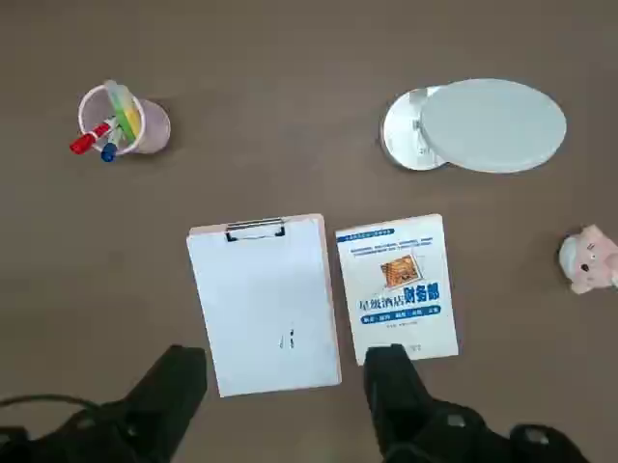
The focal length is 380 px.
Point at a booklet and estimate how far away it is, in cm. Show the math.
Position in the image: (398, 288)
Edge pixels: (346, 299), (449, 284)
Size in pixels = sqrt((449 - 346)^2 + (299 - 284)^2) = 104 px
Real size: about 16.9 cm
Distance = focal length * real size / size in pixels = 380 * 16.9 / 104 = 61.7 cm
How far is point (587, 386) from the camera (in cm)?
65.2
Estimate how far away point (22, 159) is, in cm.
60.1
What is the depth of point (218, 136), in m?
0.59
